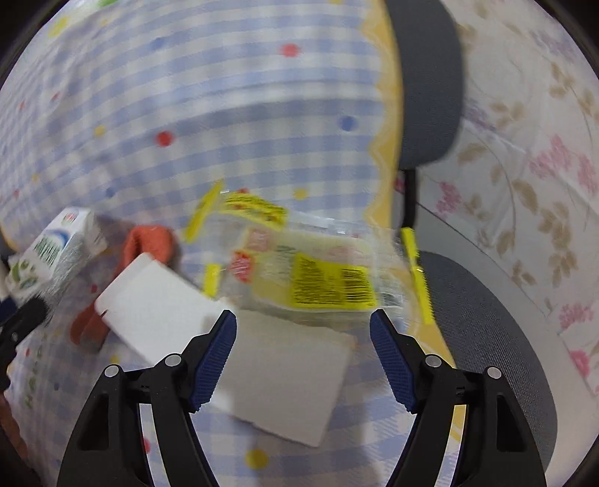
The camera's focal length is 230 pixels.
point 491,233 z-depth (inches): 10.8
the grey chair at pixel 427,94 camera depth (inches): 6.2
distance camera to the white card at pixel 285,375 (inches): 5.8
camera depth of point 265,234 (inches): 7.3
